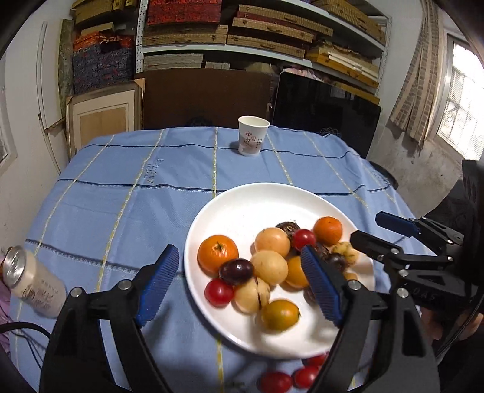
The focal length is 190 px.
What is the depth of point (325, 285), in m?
0.08
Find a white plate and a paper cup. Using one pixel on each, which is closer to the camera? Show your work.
White plate: pixel (242, 208), depth ≈ 28.0 cm
Paper cup: pixel (252, 139), depth ≈ 40.4 cm
Comparison: 28.0 < 40.4
Answer: white plate
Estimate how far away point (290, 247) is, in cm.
22.1
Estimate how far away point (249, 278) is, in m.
0.17
